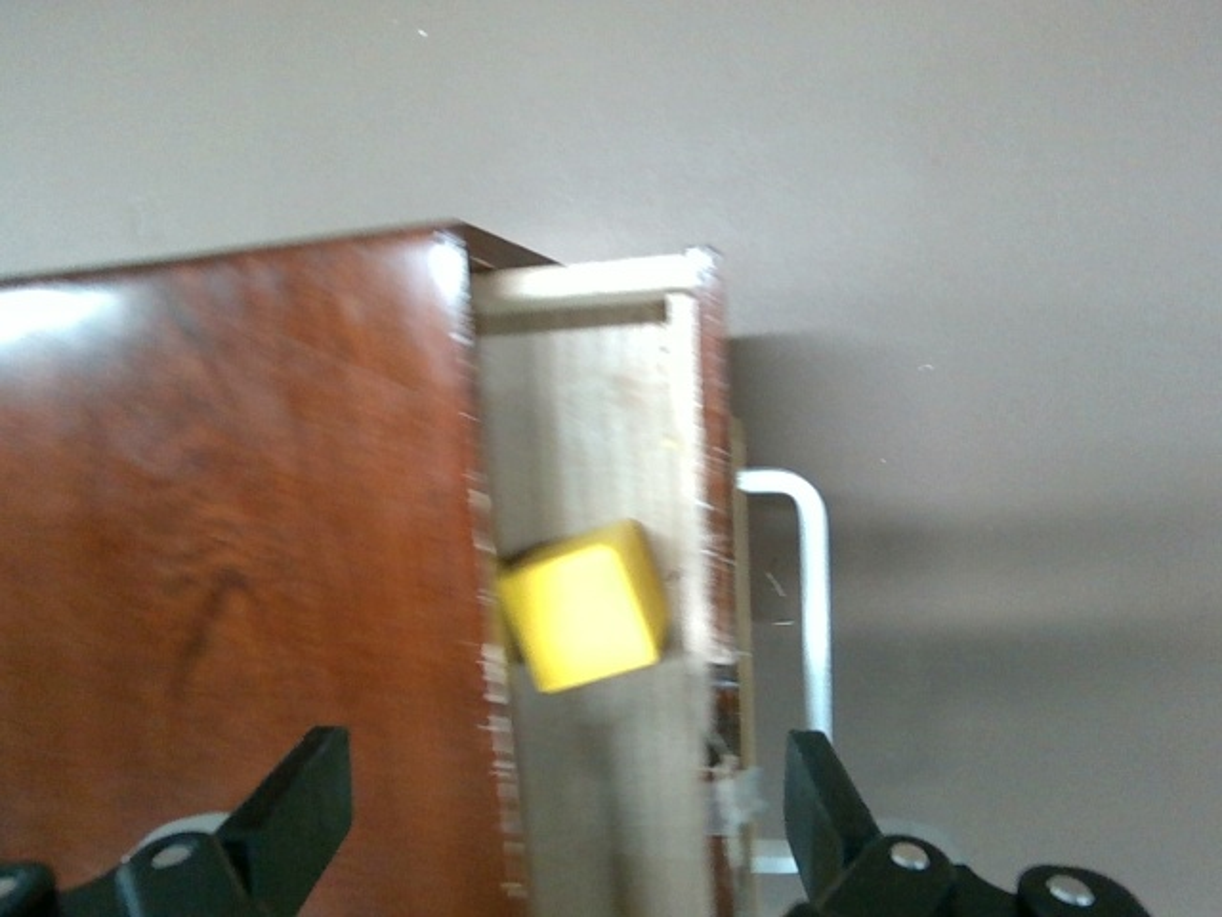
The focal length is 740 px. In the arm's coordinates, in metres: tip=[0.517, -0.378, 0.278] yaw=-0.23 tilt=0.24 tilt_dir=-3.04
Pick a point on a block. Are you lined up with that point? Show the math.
Block: at (583, 600)
Going straight down, the gripper lands at: (668, 564)
Gap right in the image ≈ -0.026 m
Gap up in the image ≈ -0.005 m
Image right, in the arm's axes = (cos(yaw), sin(yaw)) = (cos(-0.23), sin(-0.23)) = (0.974, -0.228)
Image up, in the arm's axes = (-sin(yaw), cos(yaw)) = (0.228, 0.974)
Move = gap right × image right + gap up × image up = -0.026 × (0.974, -0.228) + (-0.005) × (0.228, 0.974) = (-0.026, 0.001) m
Target = tip + move = (0.517, -0.378) + (-0.026, 0.001) = (0.491, -0.377) m
Length of the move = √((-0.026)² + 0.001²) = 0.026 m
Lined up (within 0.02 m)? 0.026 ≥ 0.02, so no
